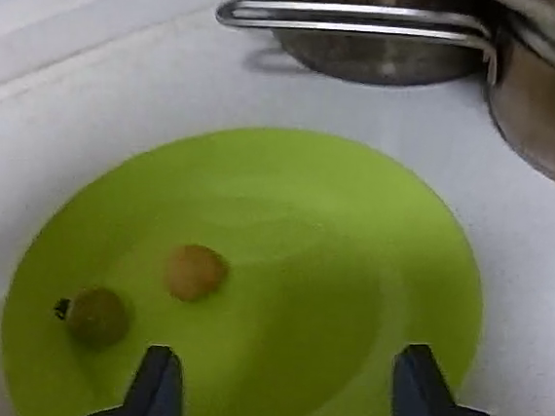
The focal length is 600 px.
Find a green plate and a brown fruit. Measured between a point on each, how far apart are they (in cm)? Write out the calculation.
Green plate: at (351, 265), depth ≈ 28.3 cm
Brown fruit: at (194, 269), depth ≈ 27.3 cm
Difference across the image ≈ 7.3 cm
Depth difference = 28.3 - 27.3 = 1.0 cm
Straight-line distance = √(difference across the image² + depth difference²) = √(7.3² + 1.0²) = 7.4 cm
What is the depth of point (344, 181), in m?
0.314
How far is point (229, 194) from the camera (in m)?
0.324
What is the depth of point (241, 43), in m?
0.458
